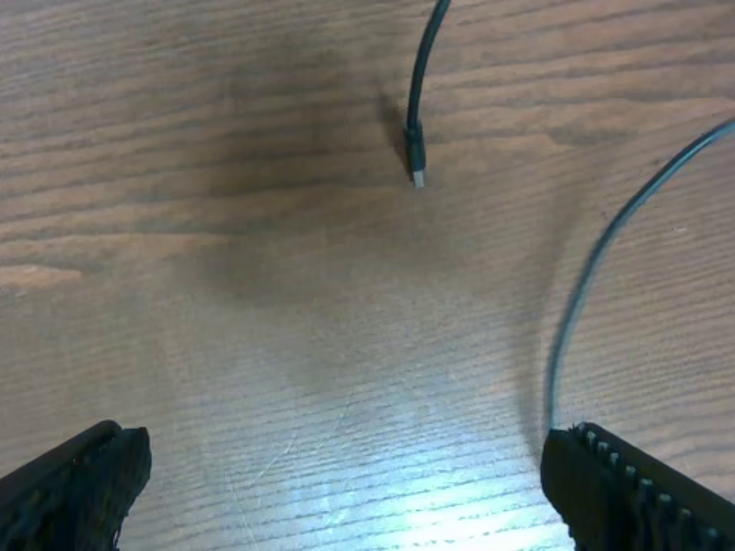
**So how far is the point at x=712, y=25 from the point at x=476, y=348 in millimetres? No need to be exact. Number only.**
207

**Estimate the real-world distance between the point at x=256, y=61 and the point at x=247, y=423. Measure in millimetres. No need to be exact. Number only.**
180

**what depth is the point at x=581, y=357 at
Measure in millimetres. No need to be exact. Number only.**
243

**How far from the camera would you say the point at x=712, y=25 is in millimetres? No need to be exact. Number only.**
260

